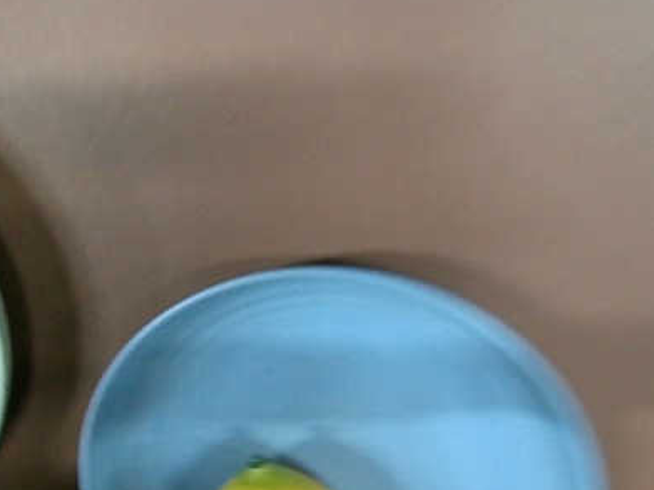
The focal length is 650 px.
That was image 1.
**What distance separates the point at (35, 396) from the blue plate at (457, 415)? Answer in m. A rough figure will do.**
~0.18 m

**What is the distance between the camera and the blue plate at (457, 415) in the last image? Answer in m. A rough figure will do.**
~0.24 m

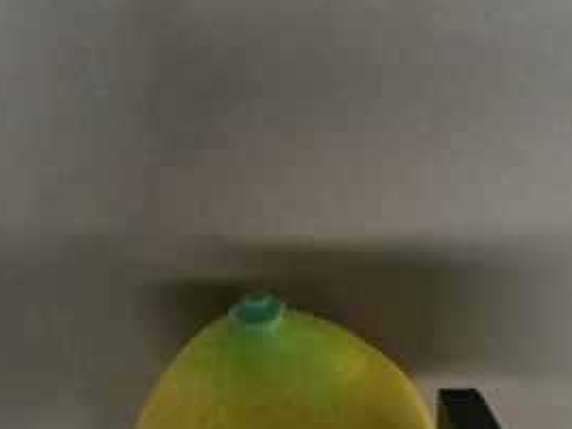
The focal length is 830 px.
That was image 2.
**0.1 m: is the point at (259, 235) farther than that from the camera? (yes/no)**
yes

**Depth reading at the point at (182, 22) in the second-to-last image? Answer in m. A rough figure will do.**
~0.23 m

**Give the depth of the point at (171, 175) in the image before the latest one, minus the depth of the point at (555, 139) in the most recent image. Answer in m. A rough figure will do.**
0.09 m

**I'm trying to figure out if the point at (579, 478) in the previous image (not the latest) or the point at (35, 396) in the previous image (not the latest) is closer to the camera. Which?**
the point at (579, 478) in the previous image (not the latest)

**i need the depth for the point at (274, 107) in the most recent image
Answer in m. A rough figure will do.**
~0.16 m

